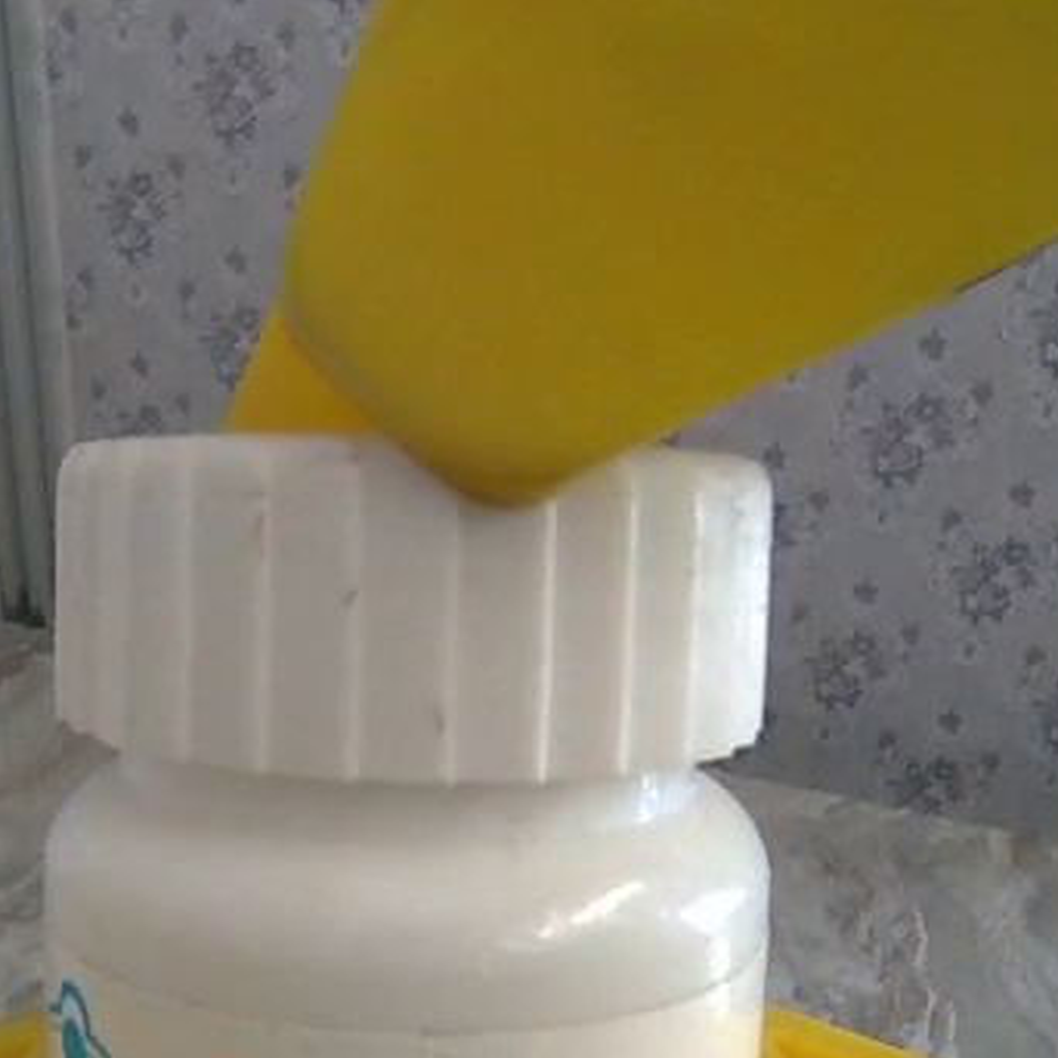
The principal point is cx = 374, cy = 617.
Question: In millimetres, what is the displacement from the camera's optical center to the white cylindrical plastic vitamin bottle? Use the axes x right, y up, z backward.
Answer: (1, -17, -57)

